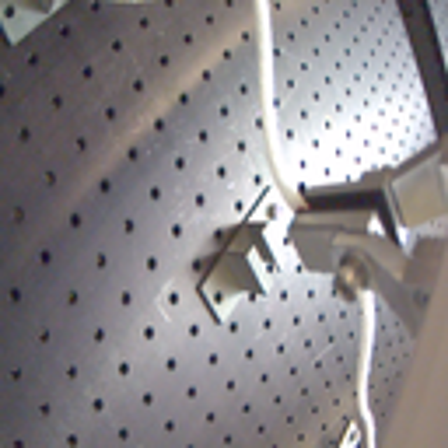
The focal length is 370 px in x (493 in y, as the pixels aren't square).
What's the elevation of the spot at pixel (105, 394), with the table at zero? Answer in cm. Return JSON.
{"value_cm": 0.0}

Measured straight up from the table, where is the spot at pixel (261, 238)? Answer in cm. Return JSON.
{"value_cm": 2.4}

